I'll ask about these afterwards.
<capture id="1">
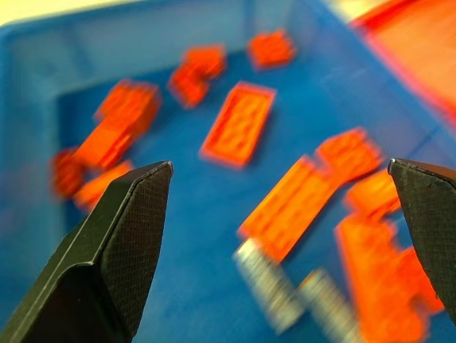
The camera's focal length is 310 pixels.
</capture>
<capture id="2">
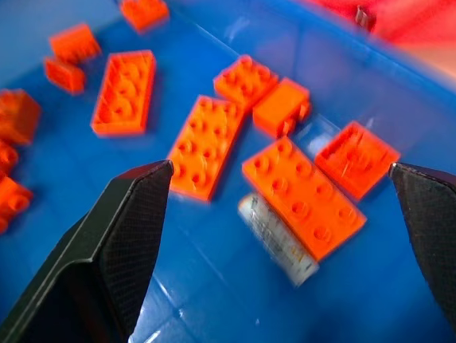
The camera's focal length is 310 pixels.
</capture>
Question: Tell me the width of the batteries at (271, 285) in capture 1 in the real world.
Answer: 19 millimeters

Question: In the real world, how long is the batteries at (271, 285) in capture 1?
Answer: 49 millimeters

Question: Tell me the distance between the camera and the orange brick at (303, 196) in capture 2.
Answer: 156 millimeters

